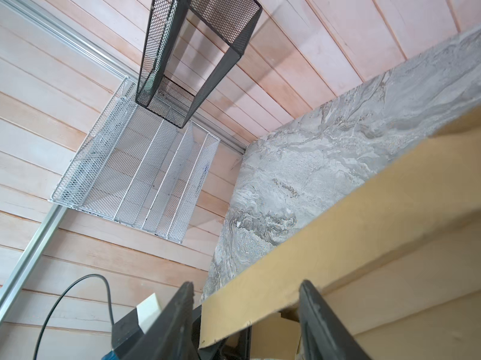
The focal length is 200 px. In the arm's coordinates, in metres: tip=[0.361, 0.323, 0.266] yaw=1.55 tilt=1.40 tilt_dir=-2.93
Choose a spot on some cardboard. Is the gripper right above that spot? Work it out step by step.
Cardboard: pixel (386, 226)
Spot straight below the gripper: (441, 349)
Offset right in the image ~ 0.051 m (measured in the arm's xy plane; from this camera angle, the point appears left of the landing spot)
Offset up in the image ~ 0.034 m
Image right, in the arm's axes = (cos(yaw), sin(yaw)) = (cos(1.55), sin(1.55)) = (0.021, 1.000)
Image up, in the arm's axes = (-sin(yaw), cos(yaw)) = (-1.000, 0.021)
Move = offset right * image right + offset up * image up = 0.051 * (0.021, 1.000) + 0.034 * (-1.000, 0.021) = (-0.033, 0.052) m
Target = tip + move = (0.361, 0.323) + (-0.033, 0.052) = (0.328, 0.375) m
Length of the move = sqrt((-0.033)**2 + 0.052**2) = 0.062 m
Lined up (within 0.02 m)? 0.062 >= 0.02, so no
